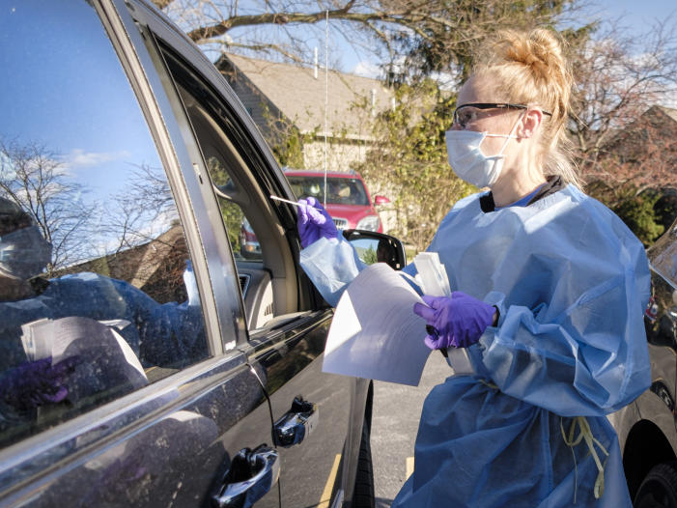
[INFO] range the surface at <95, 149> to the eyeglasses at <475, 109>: 68 cm
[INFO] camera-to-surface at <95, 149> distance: 99 cm
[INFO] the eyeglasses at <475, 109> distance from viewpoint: 140 cm
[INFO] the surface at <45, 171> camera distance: 92 cm
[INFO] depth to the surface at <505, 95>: 137 cm
